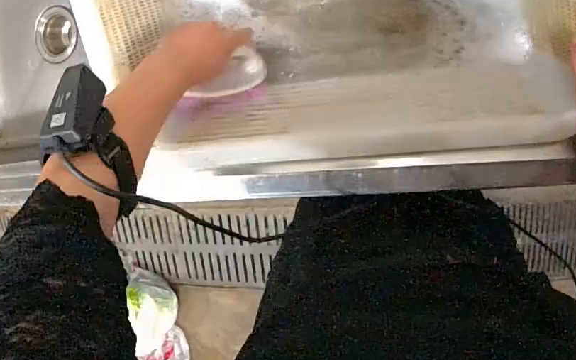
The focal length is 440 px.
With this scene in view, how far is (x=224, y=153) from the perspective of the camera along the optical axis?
0.47 meters

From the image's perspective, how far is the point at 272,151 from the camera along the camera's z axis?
1.505 feet

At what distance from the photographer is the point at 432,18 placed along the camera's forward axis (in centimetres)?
50.0

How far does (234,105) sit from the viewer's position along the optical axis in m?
0.54

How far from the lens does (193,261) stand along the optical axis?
63.42 inches

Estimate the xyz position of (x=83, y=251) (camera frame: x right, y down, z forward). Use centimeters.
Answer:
(-12.7, 4.5, 25.0)

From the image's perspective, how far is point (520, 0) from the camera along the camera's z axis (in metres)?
0.46

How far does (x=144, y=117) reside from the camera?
0.36m

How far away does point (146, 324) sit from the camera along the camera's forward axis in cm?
158.9

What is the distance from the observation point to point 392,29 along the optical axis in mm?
518
